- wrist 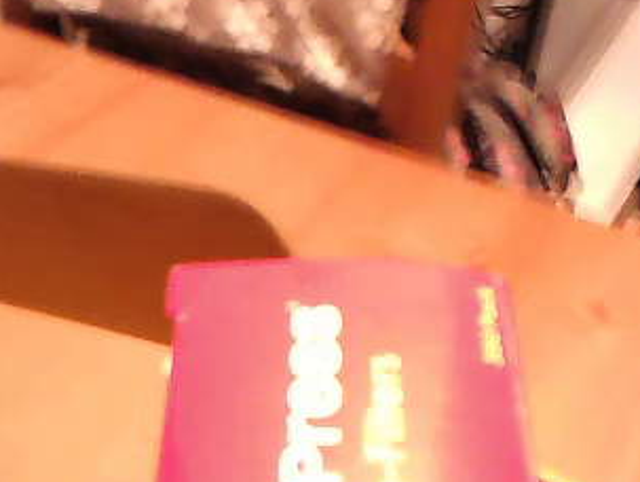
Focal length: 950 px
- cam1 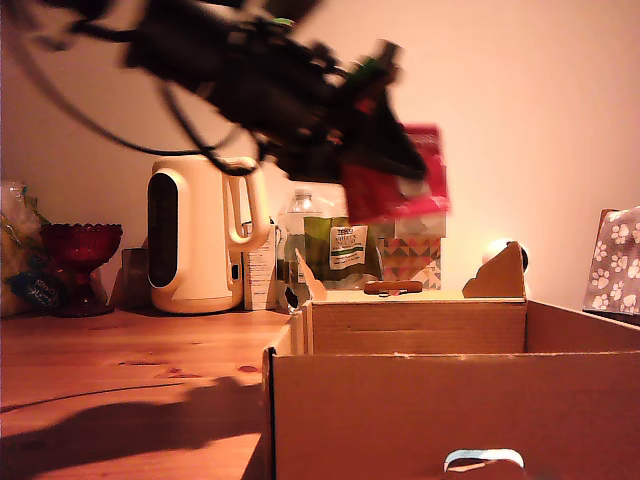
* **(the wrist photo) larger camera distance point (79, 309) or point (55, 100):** point (55, 100)
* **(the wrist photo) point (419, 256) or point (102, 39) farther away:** point (102, 39)
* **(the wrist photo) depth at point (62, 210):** 36 centimetres
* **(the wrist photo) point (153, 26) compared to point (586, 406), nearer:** point (586, 406)
